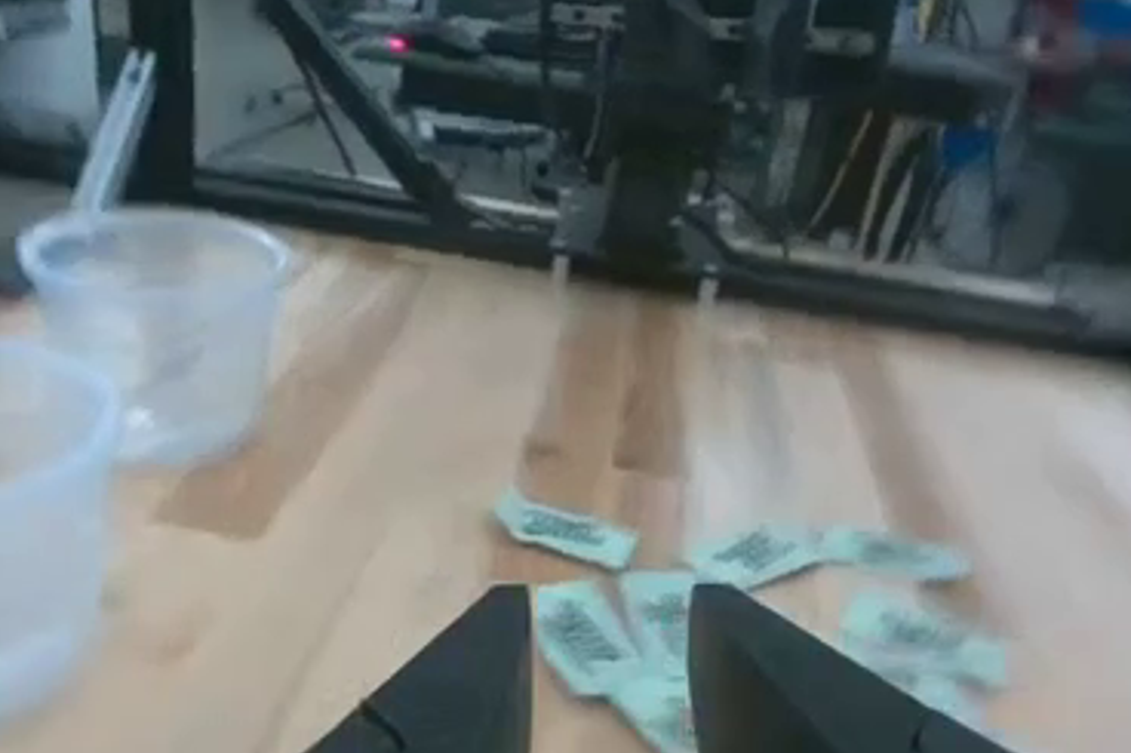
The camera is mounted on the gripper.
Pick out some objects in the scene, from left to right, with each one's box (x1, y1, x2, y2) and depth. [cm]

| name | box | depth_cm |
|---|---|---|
| clear plastic container | [18, 209, 292, 464] | 37.9 |
| green paper packet | [495, 489, 639, 572] | 41.4 |
| green paper packet | [532, 581, 642, 698] | 35.7 |
| green paper packet | [685, 526, 821, 590] | 41.7 |
| green paper packet | [821, 529, 971, 584] | 43.6 |
| green paper packet | [842, 593, 1011, 688] | 38.6 |

